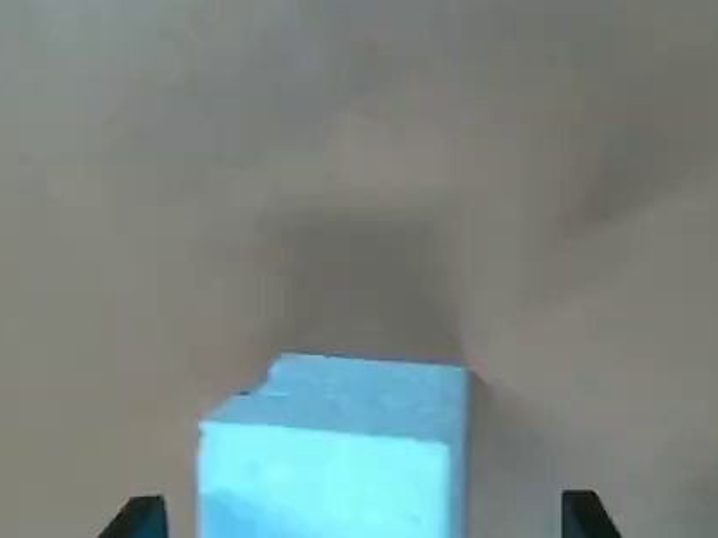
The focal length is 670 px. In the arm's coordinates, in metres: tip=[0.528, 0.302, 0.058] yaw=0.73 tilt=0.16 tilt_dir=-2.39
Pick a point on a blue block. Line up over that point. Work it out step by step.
Blue block: pixel (330, 468)
Where the gripper would land: (371, 498)
Error right in the image ≈ -0.008 m
Error up in the image ≈ 0.010 m
Image right, in the arm's axes = (cos(yaw), sin(yaw)) = (cos(0.73), sin(0.73)) = (0.745, 0.667)
Image up, in the arm's axes = (-sin(yaw), cos(yaw)) = (-0.667, 0.745)
Move = error right × image right + error up × image up = -0.008 × (0.745, 0.667) + 0.010 × (-0.667, 0.745) = (-0.013, 0.002) m
New position = tip + move = (0.528, 0.302) + (-0.013, 0.002) = (0.515, 0.304) m
Distance to move = √((-0.013)² + 0.002²) = 0.013 m
Lined up to begin with (within 0.02 m)? 0.013 < 0.02, so yes
